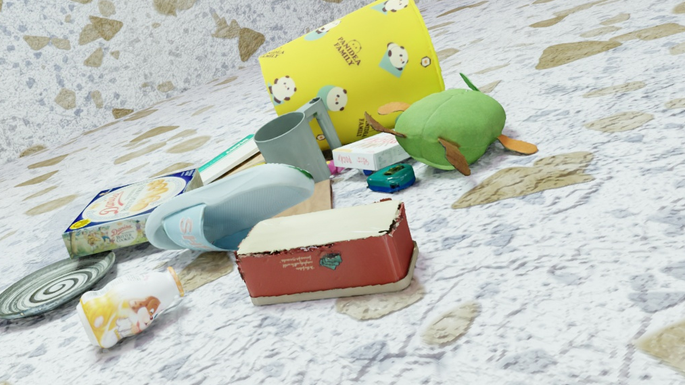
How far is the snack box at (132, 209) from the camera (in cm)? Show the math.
Edge pixels: (76, 217), (202, 185)
Real size ≈ 20.1 cm
Apparent size = √((202 - 76)² + (217 - 185)²) = 130 px
Focal length ≈ 620 px
Distance from the camera = focal length × real size / apparent size = 620 × 20.1 / 130 = 95.9 cm
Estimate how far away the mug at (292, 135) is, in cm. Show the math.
Edge pixels: (266, 162), (334, 127)
Real size ≈ 11.3 cm
Apparent size = √((334 - 266)² + (162 - 127)²) = 76 px
Distance from the camera = focal length × real size / apparent size = 620 × 11.3 / 76 = 92.2 cm
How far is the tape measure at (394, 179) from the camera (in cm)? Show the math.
Edge pixels: (368, 187), (414, 171)
Real size ≈ 6.4 cm
Apparent size = √((414 - 368)² + (187 - 171)²) = 49 px
Distance from the camera = focal length × real size / apparent size = 620 × 6.4 / 49 = 81.0 cm
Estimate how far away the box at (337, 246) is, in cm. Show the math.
Edge pixels: (238, 270), (414, 241)
Real size ≈ 17.9 cm
Apparent size = √((414 - 238)² + (270 - 241)²) = 178 px
Distance from the camera = focal length × real size / apparent size = 620 × 17.9 / 178 = 62.3 cm
